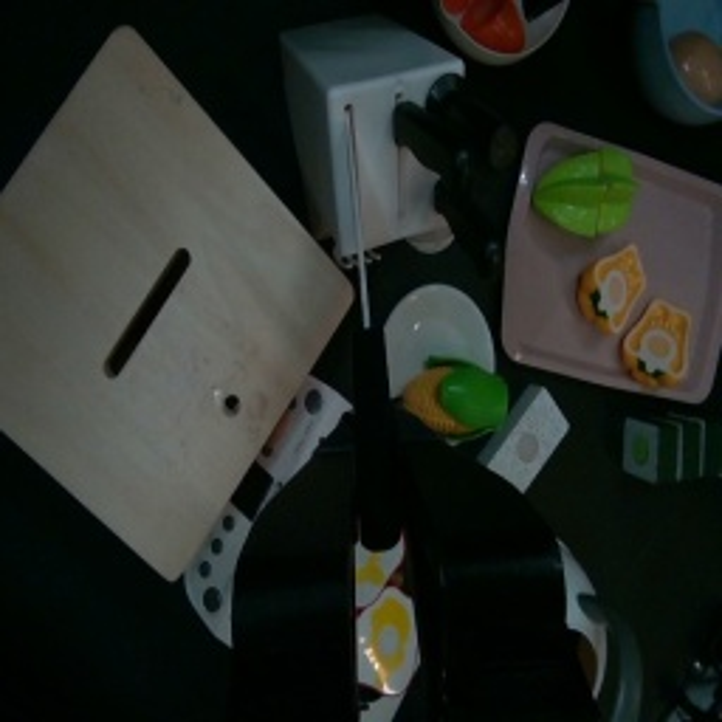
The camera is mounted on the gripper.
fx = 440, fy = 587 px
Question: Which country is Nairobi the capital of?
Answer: Kenya

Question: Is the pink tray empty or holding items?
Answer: Holding items

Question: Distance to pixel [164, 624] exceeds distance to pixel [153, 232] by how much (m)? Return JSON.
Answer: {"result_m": 0.123}

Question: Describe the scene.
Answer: A dark surface holds toy food and kitchen items, seen past a black gripper. A wooden board with a slot lies on the left, next to a white box-like holder with black handles. On the right, a pink tray carries a green fruit-like toy and two orange pieces, with a toy corn and a white plate near the middle.

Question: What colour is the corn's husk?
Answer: Green

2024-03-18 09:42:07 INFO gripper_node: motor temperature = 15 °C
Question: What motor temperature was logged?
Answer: 15 °C

